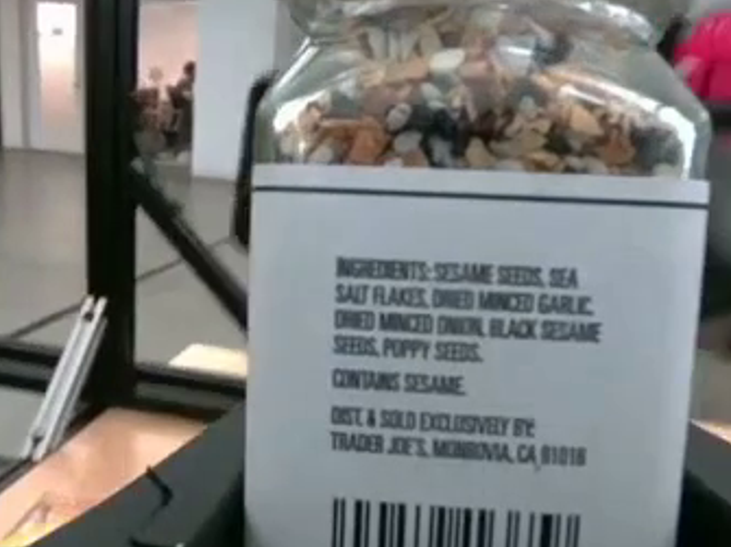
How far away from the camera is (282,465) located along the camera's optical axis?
0.069m

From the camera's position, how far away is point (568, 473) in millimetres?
66

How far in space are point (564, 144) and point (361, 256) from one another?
22 mm

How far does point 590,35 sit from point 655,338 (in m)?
0.031

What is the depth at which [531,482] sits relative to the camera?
0.218 ft

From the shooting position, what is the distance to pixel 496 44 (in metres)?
0.070

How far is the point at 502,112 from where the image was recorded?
6.7 cm

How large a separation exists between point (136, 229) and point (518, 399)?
2.044ft

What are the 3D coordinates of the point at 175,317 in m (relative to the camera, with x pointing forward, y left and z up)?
(3.197, 0.863, -0.200)

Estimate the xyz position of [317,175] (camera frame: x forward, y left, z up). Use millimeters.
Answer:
(68, 5, 9)

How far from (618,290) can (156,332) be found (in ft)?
10.131

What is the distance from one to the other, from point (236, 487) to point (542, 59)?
0.052 meters

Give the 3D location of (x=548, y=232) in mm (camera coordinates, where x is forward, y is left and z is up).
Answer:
(66, -17, 4)

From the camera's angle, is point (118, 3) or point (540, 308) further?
point (118, 3)

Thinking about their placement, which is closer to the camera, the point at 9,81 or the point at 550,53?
the point at 550,53

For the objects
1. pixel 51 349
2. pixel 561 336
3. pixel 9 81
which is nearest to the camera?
pixel 561 336

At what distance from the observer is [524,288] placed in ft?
0.216

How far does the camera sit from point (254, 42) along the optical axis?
5.022 metres

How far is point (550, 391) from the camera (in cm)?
6.6

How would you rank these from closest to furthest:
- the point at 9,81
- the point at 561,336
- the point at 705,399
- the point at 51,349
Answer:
the point at 561,336 → the point at 51,349 → the point at 705,399 → the point at 9,81

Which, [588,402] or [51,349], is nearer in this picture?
[588,402]

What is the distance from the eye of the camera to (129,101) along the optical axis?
62.5cm
